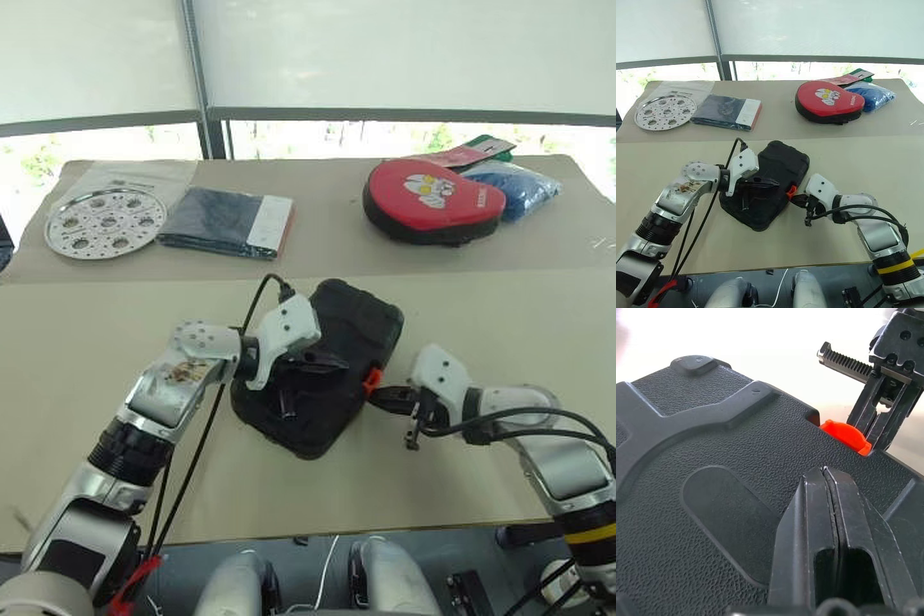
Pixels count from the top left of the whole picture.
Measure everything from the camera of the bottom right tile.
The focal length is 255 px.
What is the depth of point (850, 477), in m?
0.087
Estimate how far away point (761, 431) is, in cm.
12.7
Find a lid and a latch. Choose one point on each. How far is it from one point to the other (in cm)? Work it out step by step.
Lid: at (694, 436), depth ~ 12.3 cm
Latch: at (844, 433), depth ~ 13.2 cm
Offset in the image plane ~ 7.4 cm
Depth offset = 13.2 - 12.3 = 0.9 cm
Distance = sqrt(offset in the image plane**2 + depth offset**2) = sqrt(7.4**2 + 0.9**2) = 7.5 cm
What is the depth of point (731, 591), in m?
0.080
